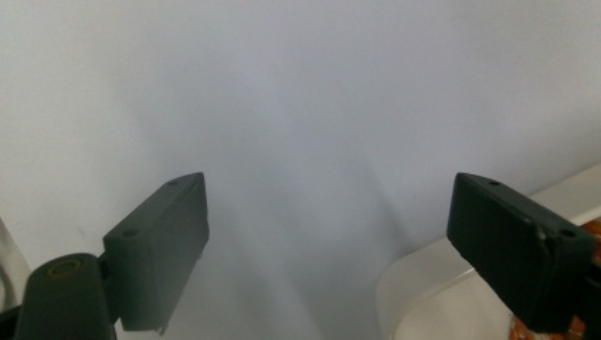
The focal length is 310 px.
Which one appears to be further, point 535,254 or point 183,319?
point 183,319

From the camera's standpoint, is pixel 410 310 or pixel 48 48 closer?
pixel 410 310

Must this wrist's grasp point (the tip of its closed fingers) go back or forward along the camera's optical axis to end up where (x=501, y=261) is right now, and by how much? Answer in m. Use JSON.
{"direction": "back", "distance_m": 0.037}

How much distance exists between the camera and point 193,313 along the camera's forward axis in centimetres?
16.8

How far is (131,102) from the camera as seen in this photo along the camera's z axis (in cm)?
15.8

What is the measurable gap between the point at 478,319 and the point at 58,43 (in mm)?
262

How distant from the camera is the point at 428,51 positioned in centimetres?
15.2

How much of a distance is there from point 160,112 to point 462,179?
0.463ft

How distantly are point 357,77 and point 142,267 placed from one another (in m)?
0.128

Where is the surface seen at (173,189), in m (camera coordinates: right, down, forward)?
(-0.036, 0.005, 0.087)

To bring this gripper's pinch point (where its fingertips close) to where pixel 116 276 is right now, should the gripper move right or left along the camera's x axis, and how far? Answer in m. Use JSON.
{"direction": "left", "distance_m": 0.047}

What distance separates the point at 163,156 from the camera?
16.0 centimetres

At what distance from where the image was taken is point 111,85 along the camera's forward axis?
0.158 meters

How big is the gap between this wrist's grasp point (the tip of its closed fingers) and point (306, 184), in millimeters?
47

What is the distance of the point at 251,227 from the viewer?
16.2 centimetres

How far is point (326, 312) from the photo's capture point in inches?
6.52

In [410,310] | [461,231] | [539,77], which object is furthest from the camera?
[539,77]

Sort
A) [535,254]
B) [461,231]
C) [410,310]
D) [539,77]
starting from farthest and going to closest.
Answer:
[539,77] > [410,310] > [461,231] > [535,254]

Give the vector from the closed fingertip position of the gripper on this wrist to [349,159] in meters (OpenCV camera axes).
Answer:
(0.016, -0.012, 0.045)

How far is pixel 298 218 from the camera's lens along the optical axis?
0.161m

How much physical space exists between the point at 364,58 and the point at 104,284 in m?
0.140

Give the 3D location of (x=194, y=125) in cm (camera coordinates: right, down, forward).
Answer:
(-5.4, -2.3, 15.8)

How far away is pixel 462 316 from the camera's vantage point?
0.162 m

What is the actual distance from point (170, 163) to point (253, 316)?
0.093m

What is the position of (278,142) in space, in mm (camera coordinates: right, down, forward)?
(-11, -14, 158)

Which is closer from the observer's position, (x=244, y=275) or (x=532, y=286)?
(x=532, y=286)
